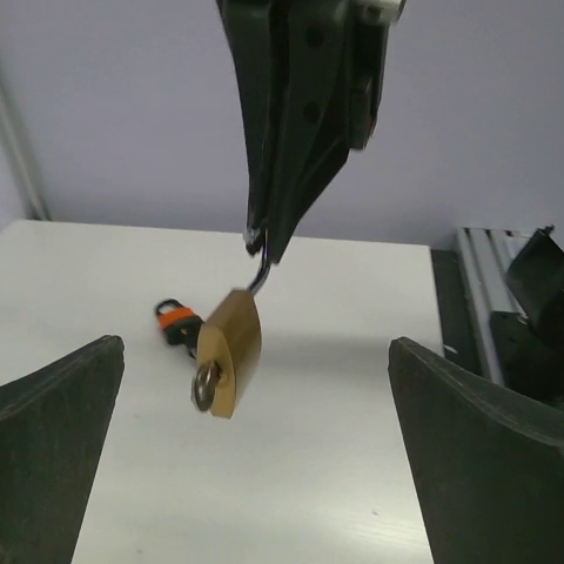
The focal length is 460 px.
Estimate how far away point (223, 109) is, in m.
0.68
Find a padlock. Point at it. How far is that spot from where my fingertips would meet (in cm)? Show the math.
Where the fingertips would meet: pixel (252, 345), depth: about 14.9 cm
Padlock: pixel (229, 343), depth: about 19.1 cm
Ahead = object depth - fingertip depth = 19.1 - 14.9 = 4.2 cm
Right of the fingertips: about -1.1 cm
Down from the fingertips: about 0.5 cm
Straight-line distance = sqrt(ahead^2 + right^2 + down^2) = sqrt(4.2^2 + (-1.1)^2 + 0.5^2) = 4.4 cm
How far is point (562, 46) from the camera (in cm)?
54.6
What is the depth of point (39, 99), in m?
0.73
